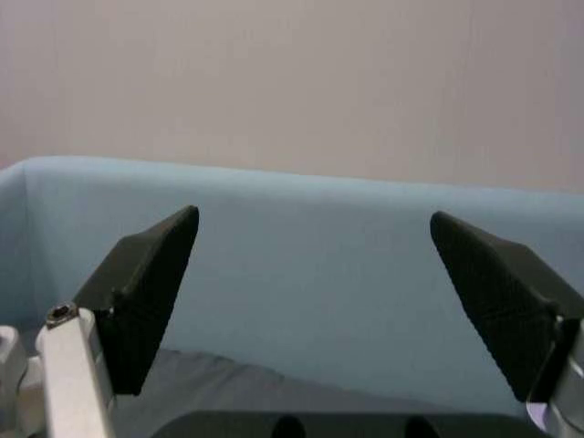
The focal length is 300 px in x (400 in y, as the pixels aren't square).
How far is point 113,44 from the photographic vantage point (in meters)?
0.805

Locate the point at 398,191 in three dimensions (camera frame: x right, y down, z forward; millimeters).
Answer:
(249, -51, 665)

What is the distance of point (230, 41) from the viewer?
735mm

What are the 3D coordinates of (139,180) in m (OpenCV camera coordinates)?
(-0.397, -0.082, 0.784)

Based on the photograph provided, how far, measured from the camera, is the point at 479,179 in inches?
26.04

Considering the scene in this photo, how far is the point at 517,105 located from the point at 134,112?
0.948 m

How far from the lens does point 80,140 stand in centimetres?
88.1

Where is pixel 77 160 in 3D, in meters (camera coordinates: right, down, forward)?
(-0.598, -0.129, 0.830)

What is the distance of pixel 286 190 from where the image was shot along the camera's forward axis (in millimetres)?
715

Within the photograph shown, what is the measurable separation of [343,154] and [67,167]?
30.02 inches

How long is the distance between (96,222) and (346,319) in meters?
0.726

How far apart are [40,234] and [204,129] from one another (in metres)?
0.561

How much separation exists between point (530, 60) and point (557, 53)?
0.049 meters

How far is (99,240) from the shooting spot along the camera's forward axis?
849mm

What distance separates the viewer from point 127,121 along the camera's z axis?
32.65 inches

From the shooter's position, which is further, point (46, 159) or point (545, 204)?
point (46, 159)

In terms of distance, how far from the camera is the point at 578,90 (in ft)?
1.991

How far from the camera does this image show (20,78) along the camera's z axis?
898 millimetres

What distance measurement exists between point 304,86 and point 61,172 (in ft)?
2.311
